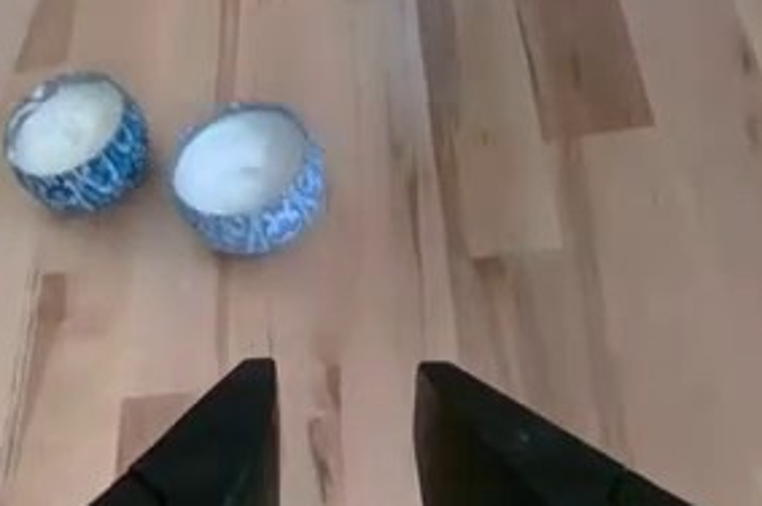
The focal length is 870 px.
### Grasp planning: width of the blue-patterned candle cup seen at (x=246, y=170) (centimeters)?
The width across the blue-patterned candle cup seen at (x=246, y=170) works out to 6.2 centimeters.

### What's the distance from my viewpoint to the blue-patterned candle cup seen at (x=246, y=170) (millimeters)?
Measured from the camera, the blue-patterned candle cup seen at (x=246, y=170) is 354 millimeters away.

